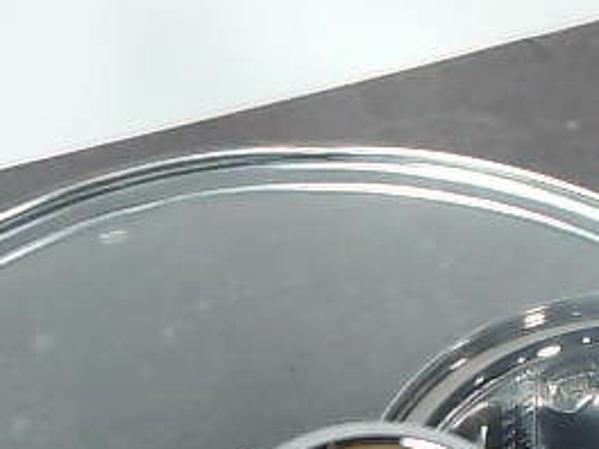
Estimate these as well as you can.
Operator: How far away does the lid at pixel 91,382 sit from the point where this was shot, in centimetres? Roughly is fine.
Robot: ~18 centimetres.
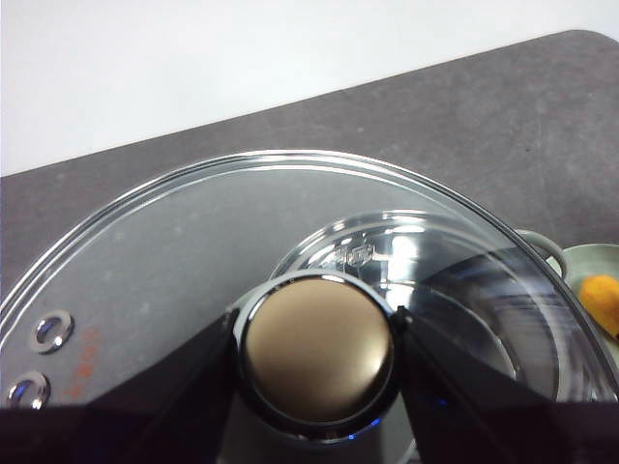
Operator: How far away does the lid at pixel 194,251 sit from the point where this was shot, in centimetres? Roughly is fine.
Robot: ~17 centimetres.
